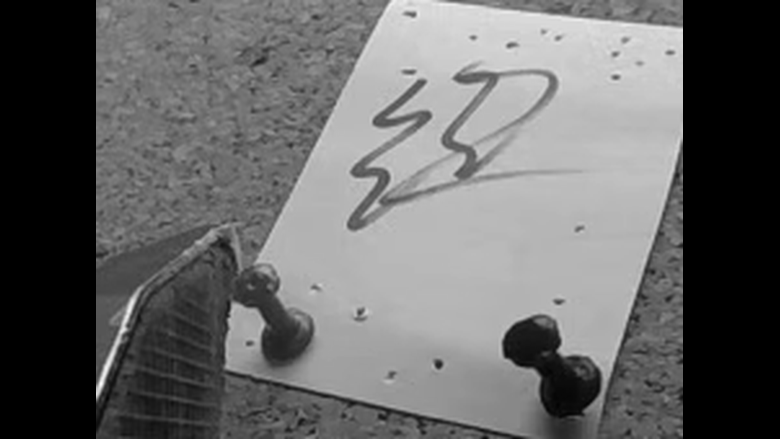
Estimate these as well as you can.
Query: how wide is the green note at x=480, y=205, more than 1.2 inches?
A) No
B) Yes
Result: B)
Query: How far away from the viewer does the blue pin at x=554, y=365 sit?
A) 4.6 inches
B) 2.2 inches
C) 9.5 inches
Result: A)
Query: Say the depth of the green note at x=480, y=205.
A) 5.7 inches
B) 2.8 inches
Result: A)
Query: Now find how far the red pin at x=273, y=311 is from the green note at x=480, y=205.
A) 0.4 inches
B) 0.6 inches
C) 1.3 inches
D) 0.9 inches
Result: C)
